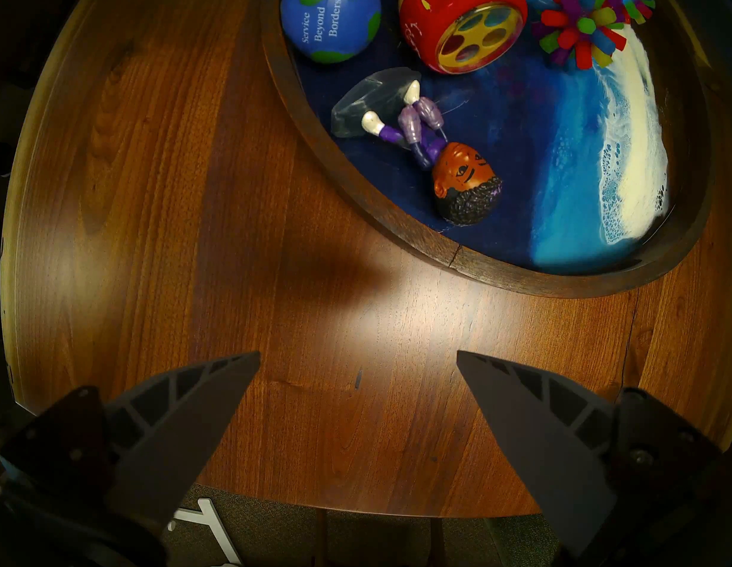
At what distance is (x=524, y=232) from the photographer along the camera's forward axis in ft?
0.687

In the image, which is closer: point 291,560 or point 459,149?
point 459,149

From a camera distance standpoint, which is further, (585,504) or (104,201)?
(104,201)

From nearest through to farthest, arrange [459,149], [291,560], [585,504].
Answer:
[585,504], [459,149], [291,560]

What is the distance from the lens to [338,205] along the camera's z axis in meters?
0.215

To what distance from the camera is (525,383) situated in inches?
3.05

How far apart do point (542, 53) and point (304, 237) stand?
0.244 m

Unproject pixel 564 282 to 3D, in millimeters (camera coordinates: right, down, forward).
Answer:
(127, 0, 176)

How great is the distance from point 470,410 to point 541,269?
0.418 ft

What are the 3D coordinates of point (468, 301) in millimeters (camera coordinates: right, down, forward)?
(81, 14, 226)

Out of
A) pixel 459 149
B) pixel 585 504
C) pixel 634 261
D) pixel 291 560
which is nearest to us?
pixel 585 504

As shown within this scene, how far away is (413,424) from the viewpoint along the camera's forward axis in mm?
236

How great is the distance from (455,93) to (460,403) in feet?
0.796

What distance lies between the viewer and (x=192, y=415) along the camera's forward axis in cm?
7.3

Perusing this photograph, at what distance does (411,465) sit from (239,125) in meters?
0.313

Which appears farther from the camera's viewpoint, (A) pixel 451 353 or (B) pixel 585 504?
(A) pixel 451 353

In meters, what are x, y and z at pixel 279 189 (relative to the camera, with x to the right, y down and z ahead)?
(-0.065, -0.071, 0.212)

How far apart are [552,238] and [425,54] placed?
15.9 cm

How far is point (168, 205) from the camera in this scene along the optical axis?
8.25 inches

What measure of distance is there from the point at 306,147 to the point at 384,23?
0.113m

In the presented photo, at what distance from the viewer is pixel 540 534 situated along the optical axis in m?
1.166

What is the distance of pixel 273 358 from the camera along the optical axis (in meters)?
0.226

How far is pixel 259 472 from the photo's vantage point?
0.237 m
